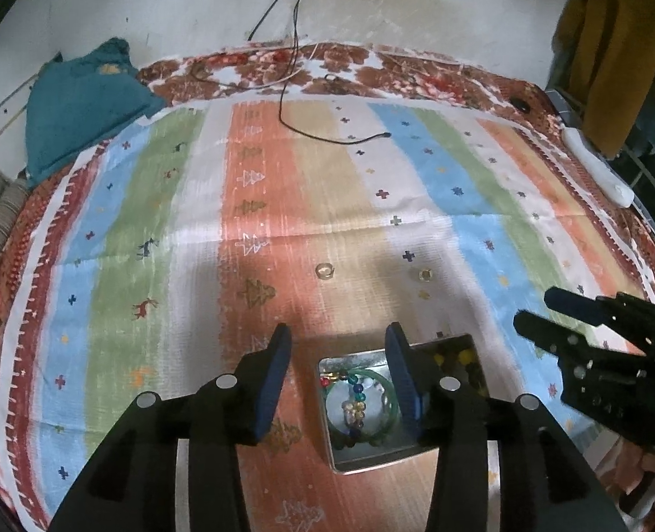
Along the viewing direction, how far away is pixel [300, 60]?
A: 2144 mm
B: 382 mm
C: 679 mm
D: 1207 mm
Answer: C
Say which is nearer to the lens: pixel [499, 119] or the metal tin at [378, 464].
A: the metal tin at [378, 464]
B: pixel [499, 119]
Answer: A
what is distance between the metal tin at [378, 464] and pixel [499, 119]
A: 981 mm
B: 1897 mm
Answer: A
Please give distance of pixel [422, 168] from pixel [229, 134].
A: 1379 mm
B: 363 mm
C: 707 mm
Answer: B
